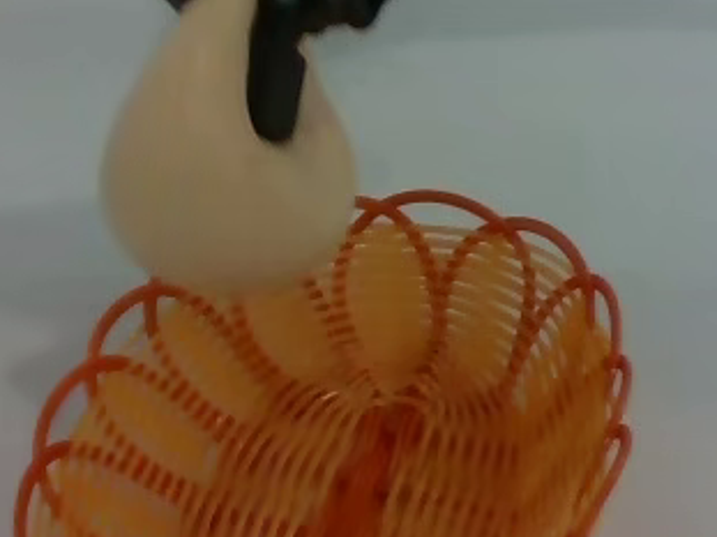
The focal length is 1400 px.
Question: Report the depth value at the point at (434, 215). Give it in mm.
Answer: 451 millimetres

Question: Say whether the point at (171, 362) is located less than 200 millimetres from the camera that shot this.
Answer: no

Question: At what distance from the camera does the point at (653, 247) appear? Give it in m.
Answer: 0.459 metres

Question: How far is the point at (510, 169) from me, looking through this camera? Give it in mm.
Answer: 497 millimetres

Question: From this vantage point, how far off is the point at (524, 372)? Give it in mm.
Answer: 399 millimetres

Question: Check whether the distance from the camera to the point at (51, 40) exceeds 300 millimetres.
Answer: yes

